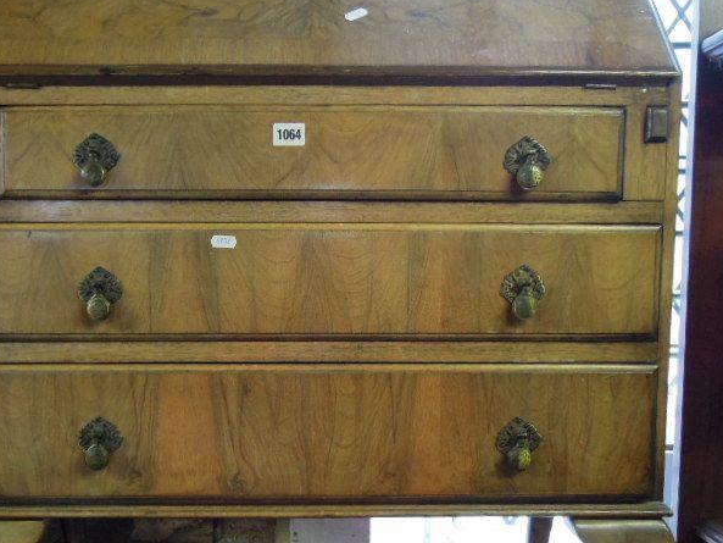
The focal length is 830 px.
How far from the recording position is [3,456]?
1241 mm

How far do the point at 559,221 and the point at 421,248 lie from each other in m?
0.22

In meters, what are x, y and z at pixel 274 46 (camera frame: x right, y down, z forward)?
(-0.14, -0.35, 1.32)

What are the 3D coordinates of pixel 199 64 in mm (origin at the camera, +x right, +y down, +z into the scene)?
(-252, -318, 1288)

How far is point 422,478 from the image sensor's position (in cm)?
131

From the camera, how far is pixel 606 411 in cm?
133

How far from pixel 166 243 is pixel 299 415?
339 millimetres

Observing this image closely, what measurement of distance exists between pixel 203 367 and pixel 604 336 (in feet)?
2.07

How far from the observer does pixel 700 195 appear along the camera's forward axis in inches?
77.6

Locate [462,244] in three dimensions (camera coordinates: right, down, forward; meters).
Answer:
(0.15, -0.04, 1.31)

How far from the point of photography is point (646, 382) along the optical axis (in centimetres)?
133

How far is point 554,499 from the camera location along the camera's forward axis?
1335mm

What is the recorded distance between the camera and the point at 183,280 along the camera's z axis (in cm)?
127

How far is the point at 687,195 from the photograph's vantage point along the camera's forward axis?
2.01m

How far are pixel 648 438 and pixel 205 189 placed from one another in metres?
0.80

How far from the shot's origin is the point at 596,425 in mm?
1331

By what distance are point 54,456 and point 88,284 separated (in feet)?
0.92

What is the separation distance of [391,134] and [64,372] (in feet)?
2.07
